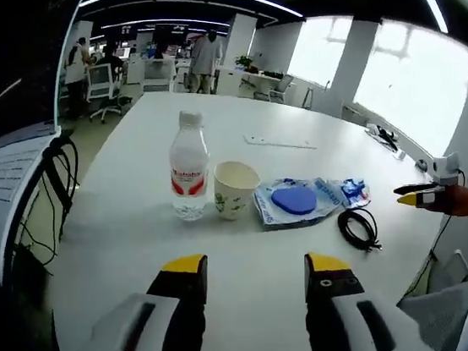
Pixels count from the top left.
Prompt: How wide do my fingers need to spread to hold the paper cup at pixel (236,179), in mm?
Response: 59mm

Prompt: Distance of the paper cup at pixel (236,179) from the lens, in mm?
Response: 292mm

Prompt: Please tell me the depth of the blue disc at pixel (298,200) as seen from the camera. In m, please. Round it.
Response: 0.37m

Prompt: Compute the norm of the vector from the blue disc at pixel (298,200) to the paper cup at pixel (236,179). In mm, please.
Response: 151mm

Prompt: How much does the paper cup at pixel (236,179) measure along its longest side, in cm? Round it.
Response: 9cm

